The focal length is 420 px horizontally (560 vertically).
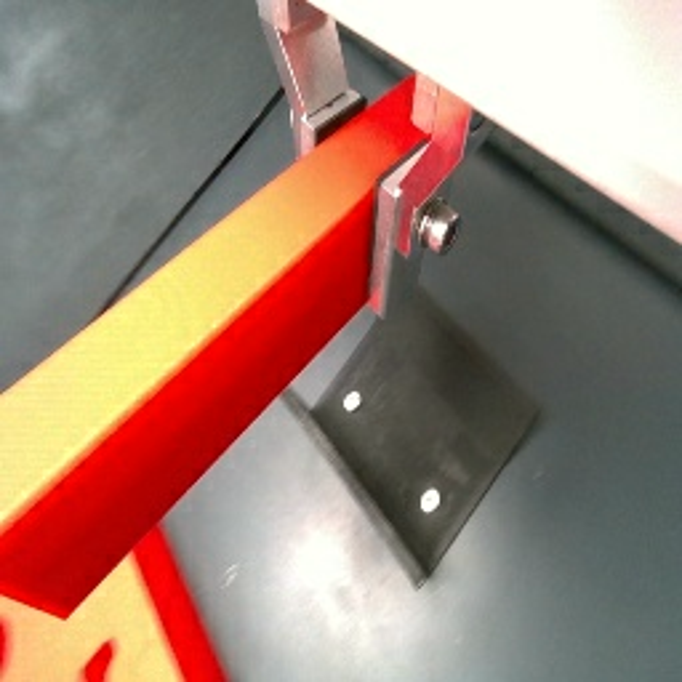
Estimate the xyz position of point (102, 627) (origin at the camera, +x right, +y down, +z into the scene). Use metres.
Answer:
(-0.150, 0.139, 0.269)

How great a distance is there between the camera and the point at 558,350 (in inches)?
11.50

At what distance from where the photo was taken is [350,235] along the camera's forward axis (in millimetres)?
130

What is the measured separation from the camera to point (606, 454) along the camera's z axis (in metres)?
0.268

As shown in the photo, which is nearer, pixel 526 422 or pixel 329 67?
pixel 329 67

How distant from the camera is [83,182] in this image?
1.219ft

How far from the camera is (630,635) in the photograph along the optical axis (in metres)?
0.240

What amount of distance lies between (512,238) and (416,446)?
144 millimetres

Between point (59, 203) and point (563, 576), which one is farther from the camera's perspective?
point (59, 203)

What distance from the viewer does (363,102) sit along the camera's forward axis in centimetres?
14.9

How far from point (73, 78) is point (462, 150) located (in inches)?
14.61

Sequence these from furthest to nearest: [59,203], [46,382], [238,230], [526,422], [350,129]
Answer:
1. [59,203]
2. [526,422]
3. [350,129]
4. [238,230]
5. [46,382]

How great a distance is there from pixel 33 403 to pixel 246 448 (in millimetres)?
239

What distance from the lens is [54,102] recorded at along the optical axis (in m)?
0.353

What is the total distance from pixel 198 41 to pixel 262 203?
326mm

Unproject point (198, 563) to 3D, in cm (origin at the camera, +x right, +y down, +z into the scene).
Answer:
(-10.2, 12.5, 31.6)

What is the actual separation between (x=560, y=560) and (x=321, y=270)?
0.753 ft

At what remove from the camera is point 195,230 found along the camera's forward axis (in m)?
0.404

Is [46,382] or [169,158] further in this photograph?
[169,158]

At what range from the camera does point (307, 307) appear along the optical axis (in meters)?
0.130

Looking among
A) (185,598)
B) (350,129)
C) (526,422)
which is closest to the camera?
(350,129)

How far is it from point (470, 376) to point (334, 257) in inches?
6.92

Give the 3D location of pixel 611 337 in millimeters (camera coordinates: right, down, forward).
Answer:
(192, -4, 285)
